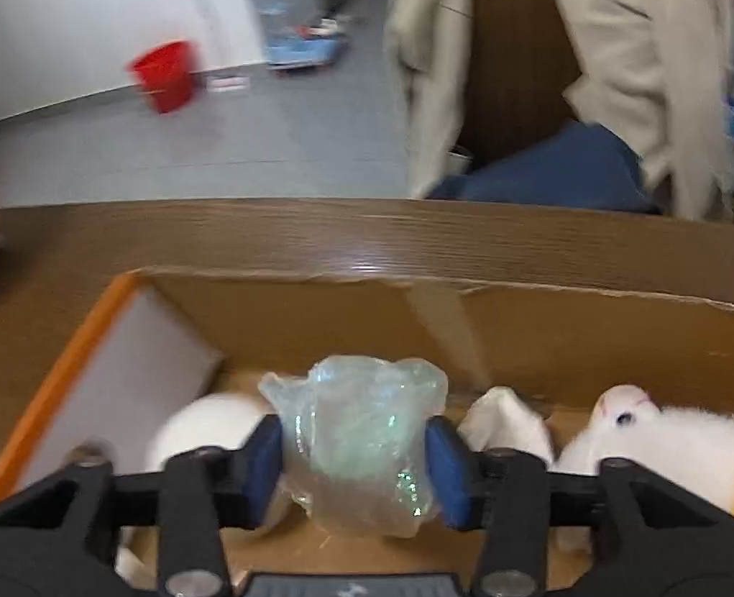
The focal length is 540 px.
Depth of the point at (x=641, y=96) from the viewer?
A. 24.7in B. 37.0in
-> A. 24.7in
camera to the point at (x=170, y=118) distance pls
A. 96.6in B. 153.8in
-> A. 96.6in
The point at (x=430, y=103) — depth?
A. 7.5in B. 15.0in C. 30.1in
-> C. 30.1in
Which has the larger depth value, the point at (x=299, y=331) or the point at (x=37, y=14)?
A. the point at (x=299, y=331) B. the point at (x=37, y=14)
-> B. the point at (x=37, y=14)
